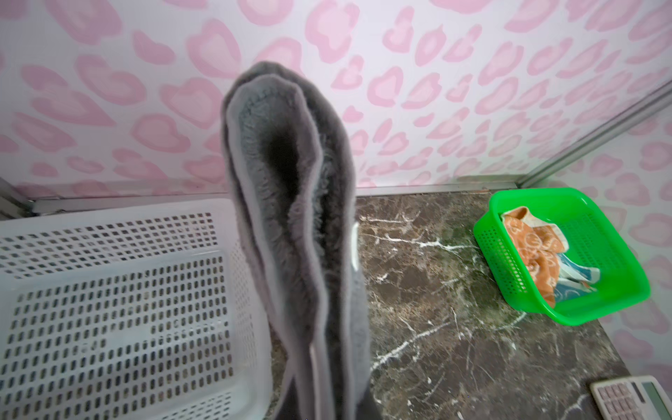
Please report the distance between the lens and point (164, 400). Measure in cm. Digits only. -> 30.6
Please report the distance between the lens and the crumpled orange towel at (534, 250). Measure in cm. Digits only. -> 54.6
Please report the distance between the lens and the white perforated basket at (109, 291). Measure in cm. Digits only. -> 34.3
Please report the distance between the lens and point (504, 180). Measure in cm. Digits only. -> 72.6
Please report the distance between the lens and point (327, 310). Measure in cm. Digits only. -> 6.5
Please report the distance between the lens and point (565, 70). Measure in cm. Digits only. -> 40.0
